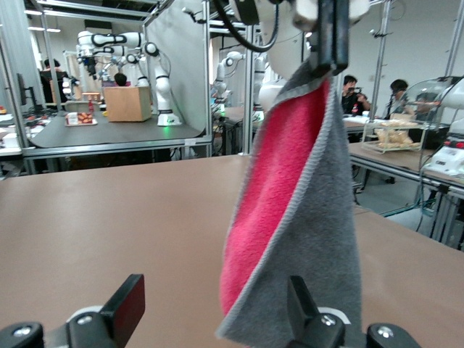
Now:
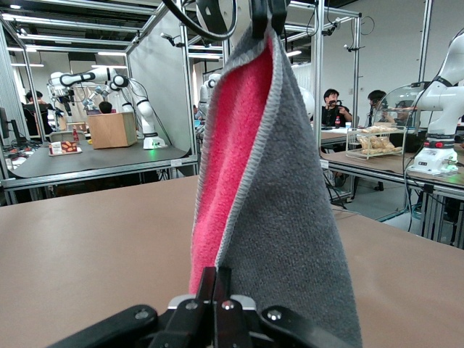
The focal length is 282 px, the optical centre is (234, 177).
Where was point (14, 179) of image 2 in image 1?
[33, 148]
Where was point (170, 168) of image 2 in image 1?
[183, 147]
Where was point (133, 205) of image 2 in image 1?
[148, 184]
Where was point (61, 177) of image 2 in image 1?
[78, 149]
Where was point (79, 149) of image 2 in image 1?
[94, 121]
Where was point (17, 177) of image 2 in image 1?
[35, 147]
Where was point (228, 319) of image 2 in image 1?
on the gripper
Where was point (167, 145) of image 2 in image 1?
[182, 123]
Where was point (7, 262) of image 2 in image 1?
[32, 232]
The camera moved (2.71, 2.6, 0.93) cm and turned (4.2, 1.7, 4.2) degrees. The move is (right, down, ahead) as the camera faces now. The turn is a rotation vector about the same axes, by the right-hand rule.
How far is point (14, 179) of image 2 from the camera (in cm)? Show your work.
Same point in image 1: (33, 148)
Lens distortion: small
Without the rotation = (33, 148) rotated by (-4.2, -1.7, -4.2) degrees = (20, 184)
Parallax in x = 20 − 14 = 6 px, too small to triangulate
Estimated depth ≈ 162.3 cm
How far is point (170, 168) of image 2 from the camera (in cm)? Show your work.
Same point in image 1: (183, 147)
Lens distortion: small
Without the rotation = (183, 147) rotated by (-4.2, -1.7, -4.2) degrees = (173, 172)
Parallax in y = 172 − 168 = 4 px, too small to triangulate
Estimated depth ≈ 209.0 cm
